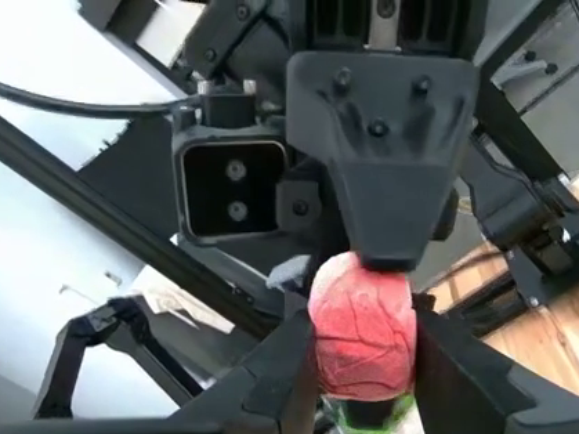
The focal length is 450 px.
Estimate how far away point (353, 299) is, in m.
0.101
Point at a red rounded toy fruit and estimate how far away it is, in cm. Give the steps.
Pixel: (361, 332)
Edges: (352, 254), (376, 400)
Span in pixels = sqrt((376 - 352)**2 + (400 - 254)**2) = 148 px
Physical span ~ 3.5 cm
Depth = focal length * physical span / span in pixels = 450 * 3.5 / 148 = 10.6 cm
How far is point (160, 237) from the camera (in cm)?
58.4
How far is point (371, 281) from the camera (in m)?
0.105
